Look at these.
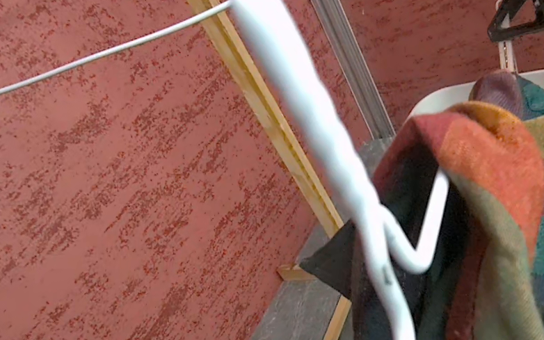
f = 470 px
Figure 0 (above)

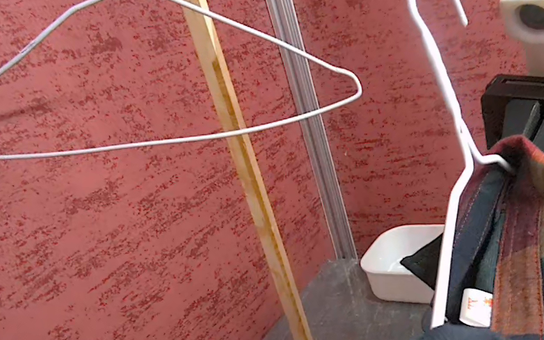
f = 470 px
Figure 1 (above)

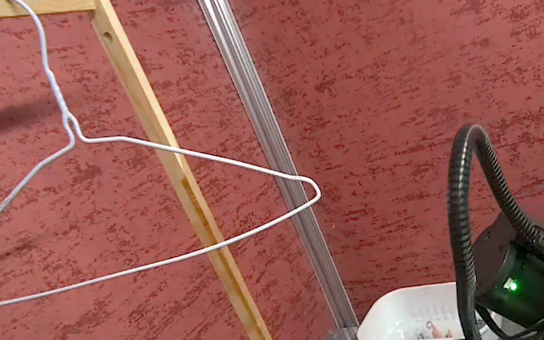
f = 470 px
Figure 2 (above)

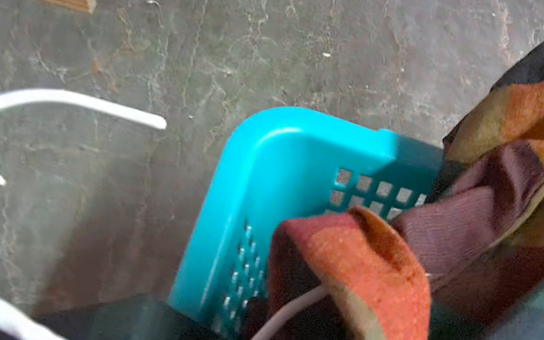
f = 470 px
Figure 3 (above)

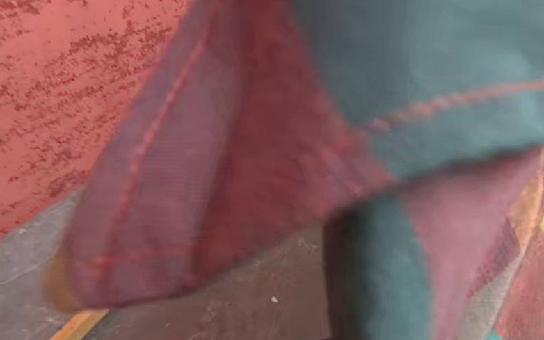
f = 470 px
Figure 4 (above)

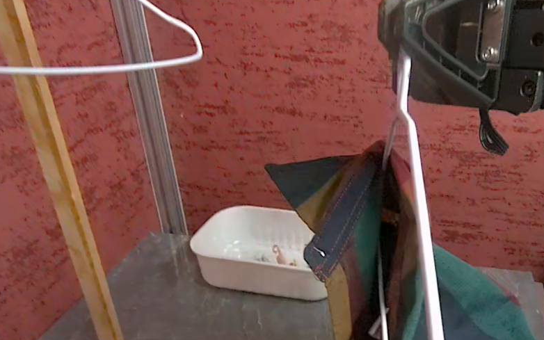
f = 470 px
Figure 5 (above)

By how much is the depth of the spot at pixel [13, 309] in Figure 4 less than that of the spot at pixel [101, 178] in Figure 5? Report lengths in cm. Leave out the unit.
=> 35.4
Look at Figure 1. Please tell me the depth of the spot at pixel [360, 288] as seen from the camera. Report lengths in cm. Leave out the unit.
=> 84.3
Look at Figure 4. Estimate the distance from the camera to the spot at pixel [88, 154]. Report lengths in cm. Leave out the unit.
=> 61.6
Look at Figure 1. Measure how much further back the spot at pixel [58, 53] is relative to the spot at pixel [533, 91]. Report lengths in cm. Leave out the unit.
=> 31.9
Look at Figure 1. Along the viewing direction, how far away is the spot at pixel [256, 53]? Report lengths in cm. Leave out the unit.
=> 86.7
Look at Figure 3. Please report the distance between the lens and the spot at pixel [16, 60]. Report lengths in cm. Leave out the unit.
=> 35.3
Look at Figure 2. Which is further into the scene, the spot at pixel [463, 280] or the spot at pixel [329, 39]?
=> spot at pixel [329, 39]
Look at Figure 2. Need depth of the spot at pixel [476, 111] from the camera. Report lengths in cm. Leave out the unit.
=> 72.9
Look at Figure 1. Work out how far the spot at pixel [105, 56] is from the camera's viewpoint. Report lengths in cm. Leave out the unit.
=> 63.7
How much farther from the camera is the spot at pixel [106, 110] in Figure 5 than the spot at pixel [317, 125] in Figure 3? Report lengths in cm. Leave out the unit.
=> 61.8
